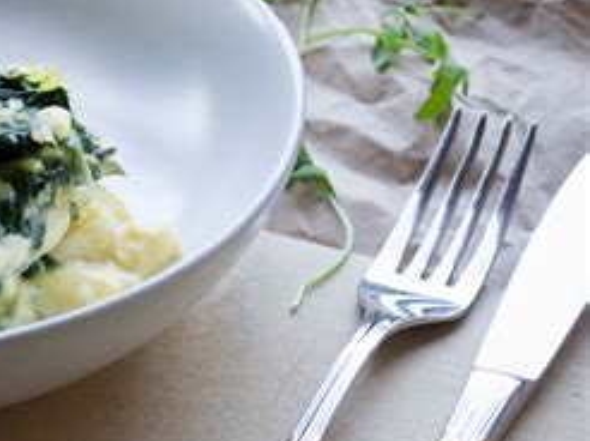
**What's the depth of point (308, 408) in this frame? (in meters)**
0.48 meters.

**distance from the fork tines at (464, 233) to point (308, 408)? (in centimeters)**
7 centimeters.

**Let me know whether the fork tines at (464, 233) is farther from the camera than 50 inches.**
Nope.

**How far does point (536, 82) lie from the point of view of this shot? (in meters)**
0.59 meters.

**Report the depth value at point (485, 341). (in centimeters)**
49 centimeters.

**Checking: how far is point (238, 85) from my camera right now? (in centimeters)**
53 centimeters.

